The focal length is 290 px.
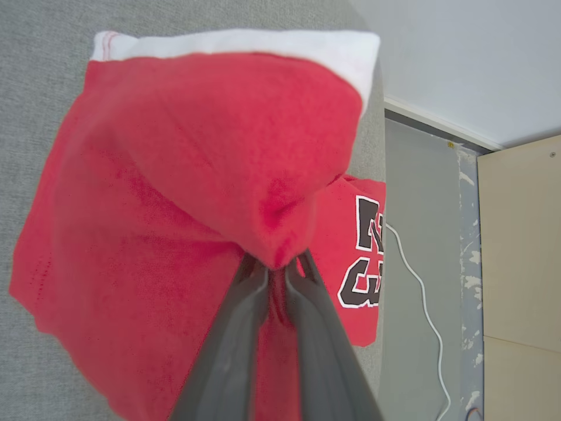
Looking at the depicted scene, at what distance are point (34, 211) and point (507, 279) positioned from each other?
113.1 cm

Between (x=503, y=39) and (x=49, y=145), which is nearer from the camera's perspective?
(x=49, y=145)

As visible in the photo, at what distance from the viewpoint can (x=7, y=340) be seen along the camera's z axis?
150 mm

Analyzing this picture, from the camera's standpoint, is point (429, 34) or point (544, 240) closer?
point (429, 34)

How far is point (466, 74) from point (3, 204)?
2.392 feet

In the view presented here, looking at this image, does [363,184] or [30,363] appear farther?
[363,184]

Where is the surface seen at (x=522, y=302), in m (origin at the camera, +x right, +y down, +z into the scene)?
(0.749, 0.281, 0.825)

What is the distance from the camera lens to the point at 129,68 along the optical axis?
6.14 inches

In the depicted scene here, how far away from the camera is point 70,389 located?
0.161 metres

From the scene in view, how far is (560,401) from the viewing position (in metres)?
0.706

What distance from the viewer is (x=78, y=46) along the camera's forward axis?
0.185 metres

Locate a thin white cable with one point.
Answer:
[423, 289]

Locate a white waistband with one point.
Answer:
(224, 43)

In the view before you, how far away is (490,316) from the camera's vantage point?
894mm

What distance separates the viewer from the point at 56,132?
17.2 cm

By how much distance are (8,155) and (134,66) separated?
0.288ft

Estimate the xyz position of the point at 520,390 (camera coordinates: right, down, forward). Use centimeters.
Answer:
(74.3, 55.4, 79.5)

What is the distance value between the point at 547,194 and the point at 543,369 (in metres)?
0.517

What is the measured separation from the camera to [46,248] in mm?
155
